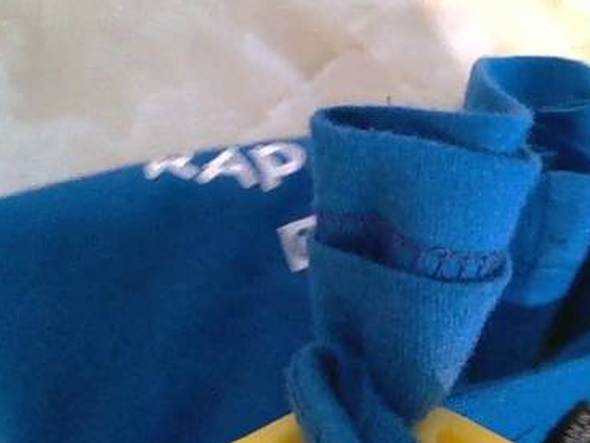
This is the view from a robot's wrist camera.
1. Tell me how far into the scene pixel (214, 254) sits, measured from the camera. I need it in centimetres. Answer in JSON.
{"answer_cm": 16.9}
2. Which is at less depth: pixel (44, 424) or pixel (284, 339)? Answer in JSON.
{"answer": "pixel (44, 424)"}
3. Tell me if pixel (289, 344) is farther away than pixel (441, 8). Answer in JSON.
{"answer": false}
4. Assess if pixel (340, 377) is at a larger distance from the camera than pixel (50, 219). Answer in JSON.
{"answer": false}
